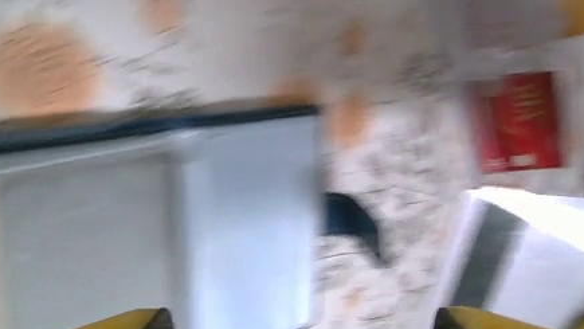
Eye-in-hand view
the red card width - 5.3 centimeters
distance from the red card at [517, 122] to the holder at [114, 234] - 27.9 centimeters
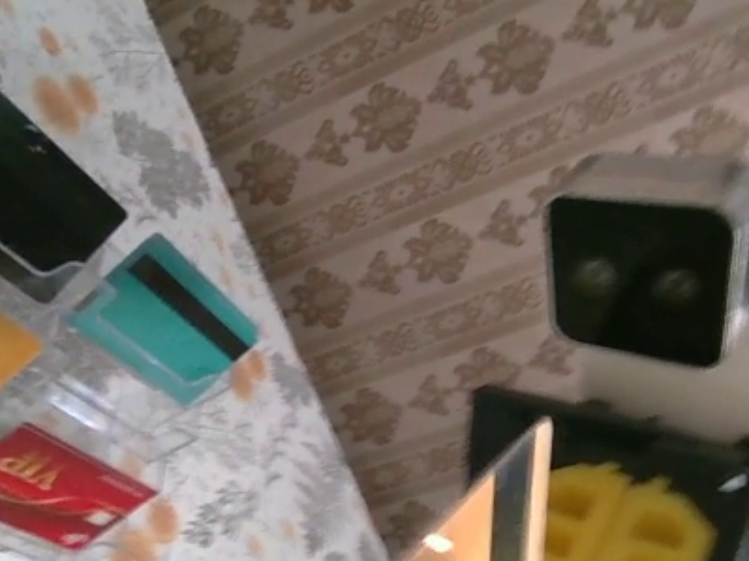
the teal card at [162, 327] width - 5.7 centimeters
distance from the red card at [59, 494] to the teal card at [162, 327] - 9.1 centimeters
